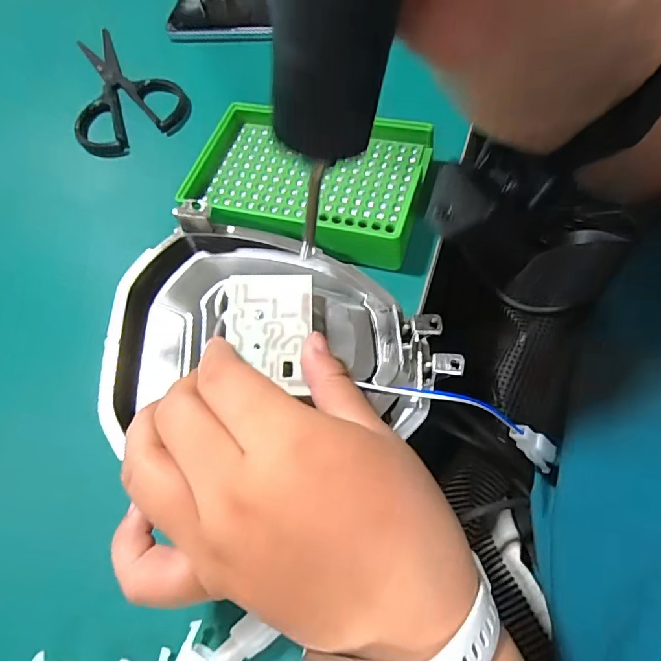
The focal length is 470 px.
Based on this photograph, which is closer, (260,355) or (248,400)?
(248,400)

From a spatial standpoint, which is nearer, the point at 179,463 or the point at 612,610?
the point at 179,463

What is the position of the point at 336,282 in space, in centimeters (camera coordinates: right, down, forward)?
(0.3, -2.5, 24.6)

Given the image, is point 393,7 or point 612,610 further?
point 612,610

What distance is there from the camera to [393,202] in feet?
0.90

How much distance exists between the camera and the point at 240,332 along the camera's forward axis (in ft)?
0.70

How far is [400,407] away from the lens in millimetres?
224

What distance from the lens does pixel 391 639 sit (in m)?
0.15

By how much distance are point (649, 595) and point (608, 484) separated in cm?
5.3

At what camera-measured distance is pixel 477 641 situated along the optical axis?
15.0 centimetres

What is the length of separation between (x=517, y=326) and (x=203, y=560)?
269 mm

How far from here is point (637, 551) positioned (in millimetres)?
197

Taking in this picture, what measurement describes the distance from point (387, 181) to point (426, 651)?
0.23m

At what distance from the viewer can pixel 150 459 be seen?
6.34 inches

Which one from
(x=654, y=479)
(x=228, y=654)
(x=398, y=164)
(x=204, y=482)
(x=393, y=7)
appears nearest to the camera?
(x=393, y=7)

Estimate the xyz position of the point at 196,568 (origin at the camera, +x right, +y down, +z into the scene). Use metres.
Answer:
(-0.044, 0.078, 0.155)

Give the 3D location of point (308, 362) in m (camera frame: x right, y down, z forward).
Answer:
(-0.009, 0.013, 0.197)

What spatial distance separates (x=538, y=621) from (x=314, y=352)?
207 millimetres

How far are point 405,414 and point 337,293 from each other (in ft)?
0.23

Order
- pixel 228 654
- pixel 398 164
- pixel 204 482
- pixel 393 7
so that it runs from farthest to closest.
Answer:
pixel 398 164, pixel 228 654, pixel 204 482, pixel 393 7

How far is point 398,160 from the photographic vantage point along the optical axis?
0.29 metres

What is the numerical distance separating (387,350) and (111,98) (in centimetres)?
31.3

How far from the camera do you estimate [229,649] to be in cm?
18.0
